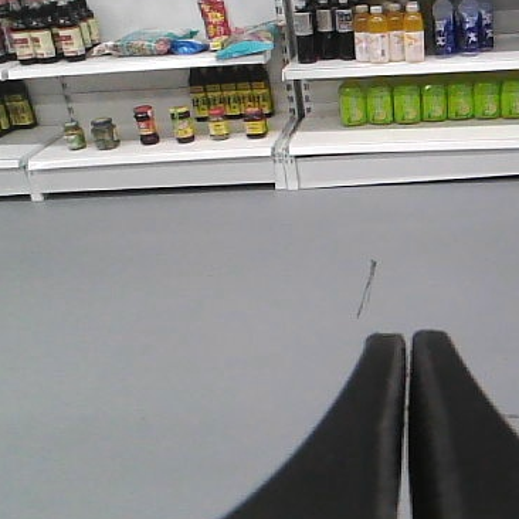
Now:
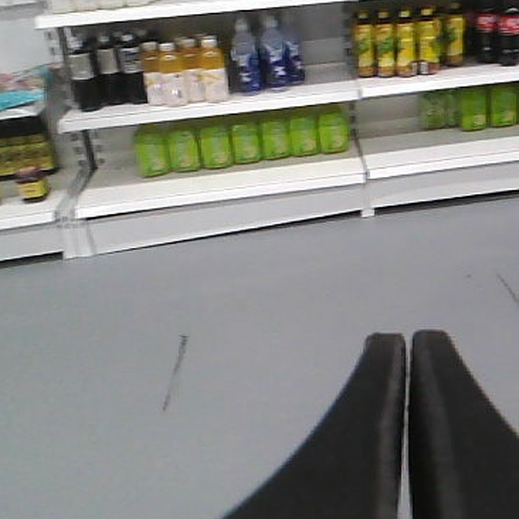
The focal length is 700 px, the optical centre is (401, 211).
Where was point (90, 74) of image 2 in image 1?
[309, 31]
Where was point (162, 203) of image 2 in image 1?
[358, 149]
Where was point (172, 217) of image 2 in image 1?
[364, 163]
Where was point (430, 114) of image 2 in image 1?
out of view
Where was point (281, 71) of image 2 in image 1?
[473, 37]
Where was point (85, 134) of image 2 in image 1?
[298, 84]
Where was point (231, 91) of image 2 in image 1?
[427, 53]
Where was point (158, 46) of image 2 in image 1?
[368, 8]
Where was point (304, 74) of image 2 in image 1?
[493, 42]
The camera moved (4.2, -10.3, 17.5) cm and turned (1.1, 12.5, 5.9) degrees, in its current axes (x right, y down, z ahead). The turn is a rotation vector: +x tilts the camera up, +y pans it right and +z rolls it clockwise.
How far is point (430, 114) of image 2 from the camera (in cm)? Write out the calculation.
Match in image 1: out of view, so can't triangulate
Estimated depth ≈ 258.1 cm
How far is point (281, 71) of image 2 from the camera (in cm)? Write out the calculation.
Match in image 1: (473, 37)
Lens distortion: small
With the camera's turn undone = (473, 37) rotated by (-1.1, -12.5, -5.9) degrees = (302, 52)
Shift in x = 302 - 281 = 21 px
Pixels from centre = 302 - 401 = -99 px
Depth = (focal length · move right - pixels from centre · move ahead) / shift = (700 · 4.2 - (-99) · 17.5) / 21 = (2940 - (-1732.5)) / 21 = 4672.5 / 21 = 222.5 cm
